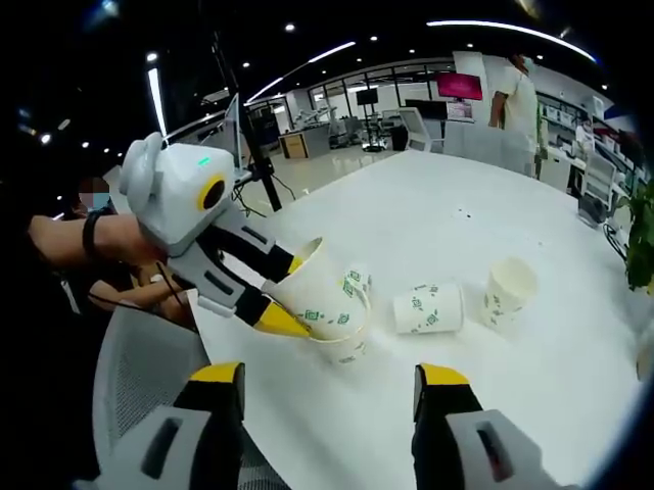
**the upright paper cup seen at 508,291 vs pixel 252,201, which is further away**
The more distant is pixel 252,201.

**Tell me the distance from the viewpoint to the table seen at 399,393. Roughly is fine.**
Its depth is about 20 cm.

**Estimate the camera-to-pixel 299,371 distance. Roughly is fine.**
I'd estimate 25 cm.

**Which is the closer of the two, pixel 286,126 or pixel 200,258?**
Going with pixel 200,258.

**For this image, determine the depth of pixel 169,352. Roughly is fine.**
Maybe 25 cm.

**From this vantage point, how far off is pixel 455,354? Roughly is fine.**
22 cm from the camera.

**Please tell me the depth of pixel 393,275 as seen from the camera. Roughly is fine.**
About 35 cm.

